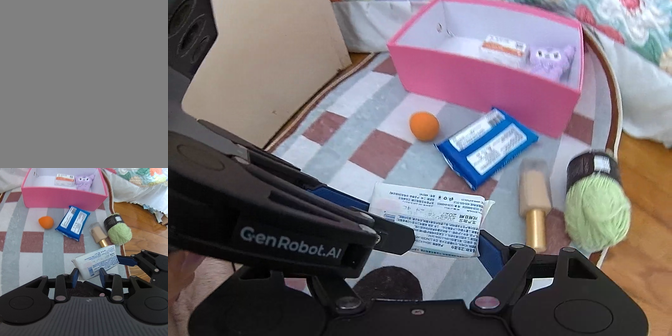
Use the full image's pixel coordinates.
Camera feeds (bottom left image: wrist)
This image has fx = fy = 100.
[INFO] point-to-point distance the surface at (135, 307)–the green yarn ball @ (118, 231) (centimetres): 29.5
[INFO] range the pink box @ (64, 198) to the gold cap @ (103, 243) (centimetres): 20.5
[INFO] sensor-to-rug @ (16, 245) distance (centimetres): 24.7
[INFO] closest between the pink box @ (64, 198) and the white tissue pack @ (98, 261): white tissue pack
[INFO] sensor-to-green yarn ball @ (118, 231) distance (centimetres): 31.0
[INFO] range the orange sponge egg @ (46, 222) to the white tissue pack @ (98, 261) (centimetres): 21.5
